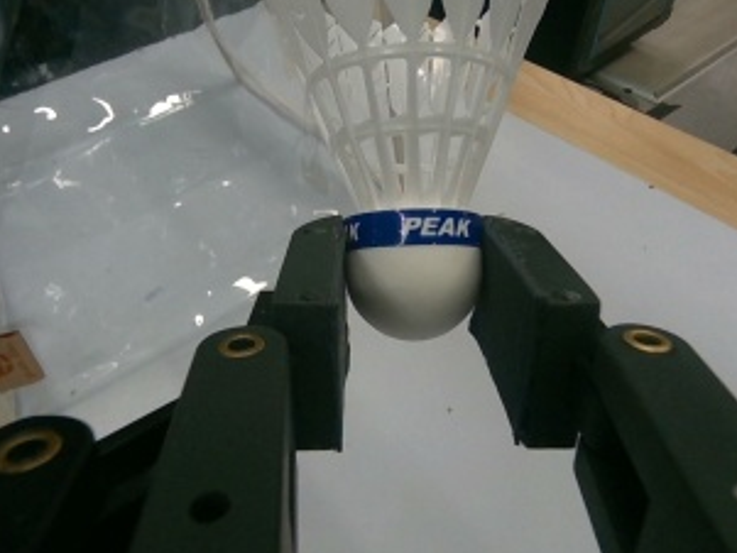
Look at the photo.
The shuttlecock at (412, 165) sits 0.10 m from the camera.
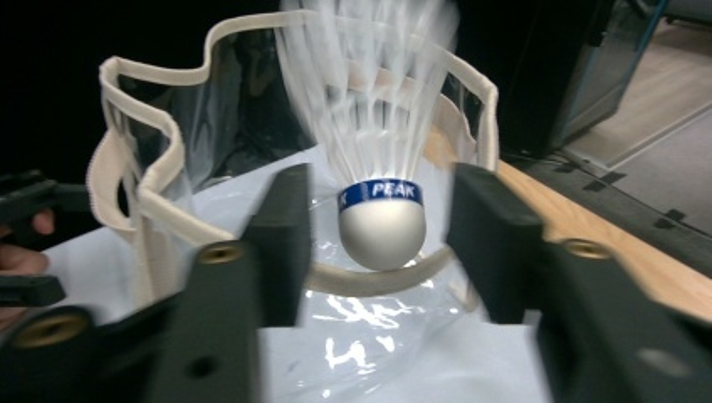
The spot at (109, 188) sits 0.22 m from the camera.
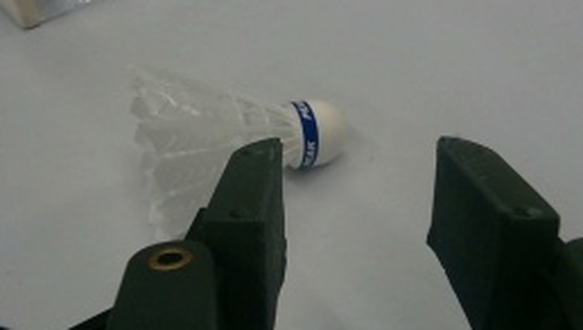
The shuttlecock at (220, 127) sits 0.18 m from the camera.
